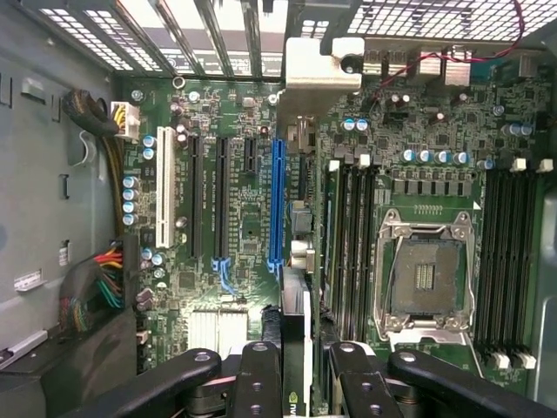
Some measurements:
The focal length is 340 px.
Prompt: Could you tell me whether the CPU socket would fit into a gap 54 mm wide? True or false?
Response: False

